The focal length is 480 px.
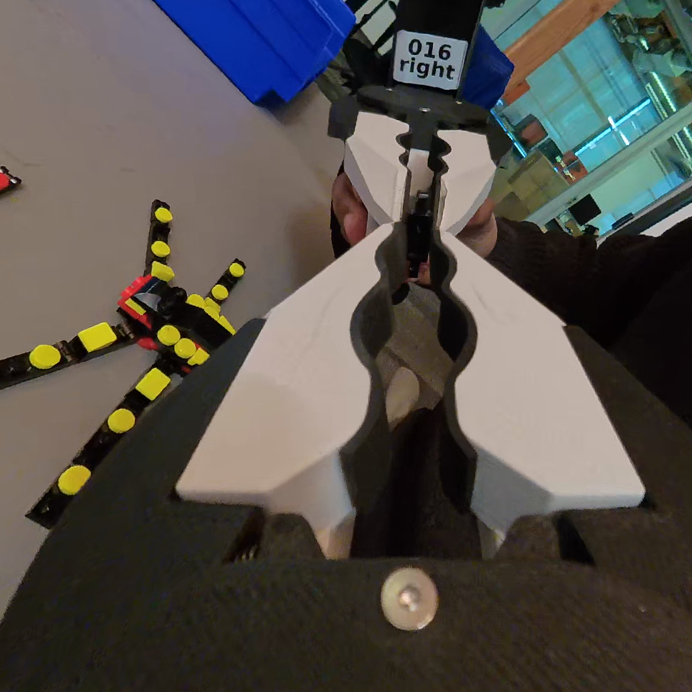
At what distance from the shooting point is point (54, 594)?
0.212ft

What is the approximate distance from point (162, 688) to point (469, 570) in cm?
3.1

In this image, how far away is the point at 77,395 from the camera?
0.610 ft

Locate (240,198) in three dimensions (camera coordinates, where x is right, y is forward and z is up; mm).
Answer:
(-69, 327, 104)

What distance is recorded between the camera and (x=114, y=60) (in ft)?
0.989

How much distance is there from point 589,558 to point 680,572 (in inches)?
0.40

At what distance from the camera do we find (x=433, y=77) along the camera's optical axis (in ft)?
0.827

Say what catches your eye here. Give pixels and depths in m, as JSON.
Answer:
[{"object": "lego model", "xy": [159, 321], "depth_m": 0.204}, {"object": "grey table", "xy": [34, 106], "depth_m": 0.236}]

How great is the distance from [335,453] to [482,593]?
0.027m

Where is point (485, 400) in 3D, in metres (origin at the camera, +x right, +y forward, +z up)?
(0.023, 0.077, -0.008)

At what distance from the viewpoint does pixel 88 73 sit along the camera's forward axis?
0.909 feet

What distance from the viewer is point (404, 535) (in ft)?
0.811

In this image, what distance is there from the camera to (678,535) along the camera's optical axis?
0.192 ft

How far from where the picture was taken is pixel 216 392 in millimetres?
85
